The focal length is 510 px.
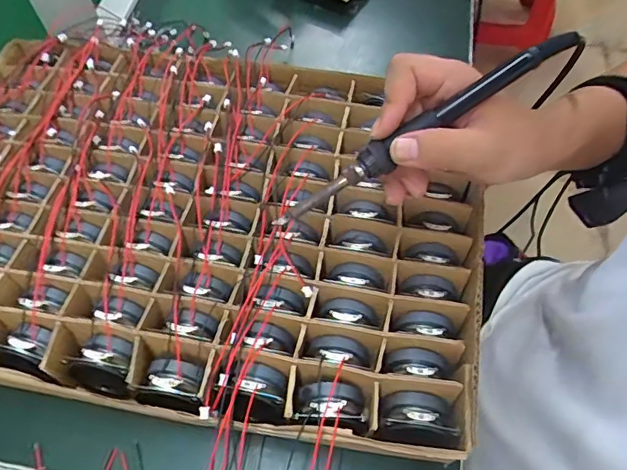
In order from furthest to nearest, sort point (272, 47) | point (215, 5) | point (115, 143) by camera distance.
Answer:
point (215, 5) → point (272, 47) → point (115, 143)

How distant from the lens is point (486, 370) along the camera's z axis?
41.1 cm

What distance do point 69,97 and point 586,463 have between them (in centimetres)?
49.7

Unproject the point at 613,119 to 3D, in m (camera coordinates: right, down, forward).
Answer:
(0.207, -0.080, 0.351)

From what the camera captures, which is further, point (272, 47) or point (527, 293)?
point (272, 47)

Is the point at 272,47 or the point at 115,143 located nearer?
the point at 115,143

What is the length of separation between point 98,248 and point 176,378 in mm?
117

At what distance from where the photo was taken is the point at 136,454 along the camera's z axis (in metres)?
0.360

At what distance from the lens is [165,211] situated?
41.1 centimetres

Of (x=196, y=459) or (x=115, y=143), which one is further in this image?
(x=115, y=143)

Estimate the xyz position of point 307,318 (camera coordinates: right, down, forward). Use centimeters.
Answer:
(-0.4, 5.7, 34.9)

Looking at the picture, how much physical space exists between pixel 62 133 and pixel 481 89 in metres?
0.356

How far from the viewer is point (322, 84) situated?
488 millimetres

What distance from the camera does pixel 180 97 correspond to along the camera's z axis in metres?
0.473

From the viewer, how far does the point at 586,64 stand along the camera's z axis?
1.519 meters

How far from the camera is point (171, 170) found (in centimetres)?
42.7

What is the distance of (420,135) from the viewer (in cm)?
30.0

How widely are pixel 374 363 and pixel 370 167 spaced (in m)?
0.131

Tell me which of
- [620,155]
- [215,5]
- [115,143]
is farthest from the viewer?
[215,5]

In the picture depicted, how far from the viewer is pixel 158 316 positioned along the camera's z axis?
36.4 centimetres

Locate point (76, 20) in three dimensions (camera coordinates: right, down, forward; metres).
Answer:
(-0.249, -0.225, 0.533)

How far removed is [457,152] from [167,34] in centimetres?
43.3

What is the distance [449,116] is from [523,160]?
0.177 ft
